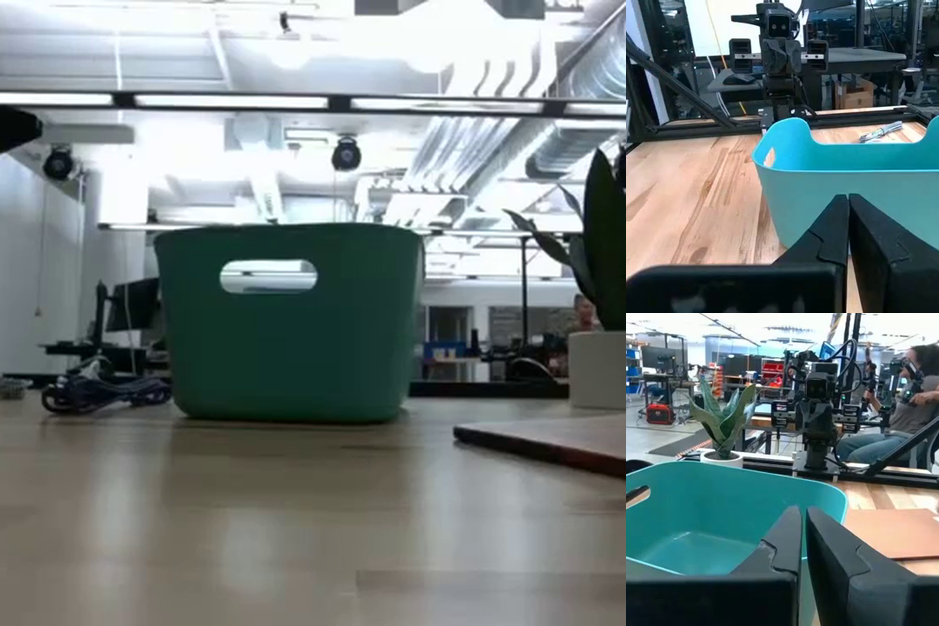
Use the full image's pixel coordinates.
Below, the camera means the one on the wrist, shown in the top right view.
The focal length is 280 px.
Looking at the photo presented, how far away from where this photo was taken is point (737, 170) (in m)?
0.56

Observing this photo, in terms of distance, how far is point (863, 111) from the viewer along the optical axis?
0.82 m

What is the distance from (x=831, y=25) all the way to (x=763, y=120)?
257.0 centimetres

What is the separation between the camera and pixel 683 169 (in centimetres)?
57.9

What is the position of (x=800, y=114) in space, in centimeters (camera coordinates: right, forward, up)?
(4.9, 74.0, 11.1)

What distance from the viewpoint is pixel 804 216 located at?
0.29 metres

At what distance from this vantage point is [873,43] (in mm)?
3275

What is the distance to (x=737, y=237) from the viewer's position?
0.37 m

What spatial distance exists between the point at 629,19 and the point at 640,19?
0.12m

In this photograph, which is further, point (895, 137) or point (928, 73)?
point (928, 73)

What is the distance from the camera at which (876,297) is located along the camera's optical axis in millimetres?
66

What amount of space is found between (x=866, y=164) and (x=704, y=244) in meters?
0.25

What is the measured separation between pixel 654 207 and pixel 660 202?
0.038 ft

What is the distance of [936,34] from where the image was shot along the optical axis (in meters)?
1.92

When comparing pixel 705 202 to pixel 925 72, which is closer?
pixel 705 202

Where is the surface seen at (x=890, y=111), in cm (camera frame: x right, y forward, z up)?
(31.0, 77.6, 13.0)

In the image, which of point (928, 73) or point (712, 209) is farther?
point (928, 73)
